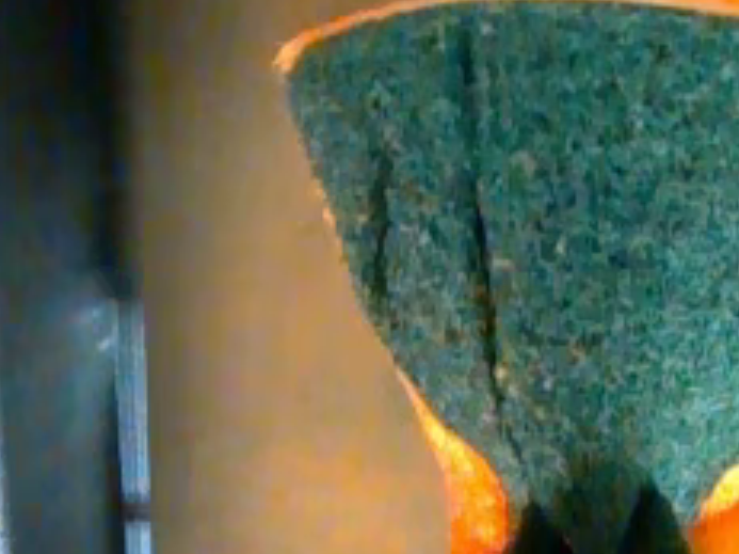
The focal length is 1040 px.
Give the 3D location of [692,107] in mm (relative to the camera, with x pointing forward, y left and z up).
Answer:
(84, -27, 14)

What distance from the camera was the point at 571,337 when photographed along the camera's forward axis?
0.088 meters

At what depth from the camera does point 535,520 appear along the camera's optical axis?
0.090 m

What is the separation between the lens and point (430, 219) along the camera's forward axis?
0.092 m

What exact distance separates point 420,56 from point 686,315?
3.2 cm

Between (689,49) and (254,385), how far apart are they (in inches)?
5.91

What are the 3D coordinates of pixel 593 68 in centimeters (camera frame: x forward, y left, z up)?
(8.6, -1.9, 1.8)

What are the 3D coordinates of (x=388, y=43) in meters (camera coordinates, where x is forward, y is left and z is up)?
(0.094, -0.002, 0.021)

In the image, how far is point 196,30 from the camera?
0.656ft

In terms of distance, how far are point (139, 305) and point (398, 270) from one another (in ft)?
0.438

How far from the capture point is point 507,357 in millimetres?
90

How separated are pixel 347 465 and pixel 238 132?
71 mm

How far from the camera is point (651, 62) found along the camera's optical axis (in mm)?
85

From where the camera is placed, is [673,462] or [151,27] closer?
[673,462]

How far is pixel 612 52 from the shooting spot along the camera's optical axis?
86mm

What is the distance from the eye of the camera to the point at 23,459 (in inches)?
8.09

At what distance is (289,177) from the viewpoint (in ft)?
0.672

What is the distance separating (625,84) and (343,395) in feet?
0.458

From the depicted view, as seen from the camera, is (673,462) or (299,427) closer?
(673,462)
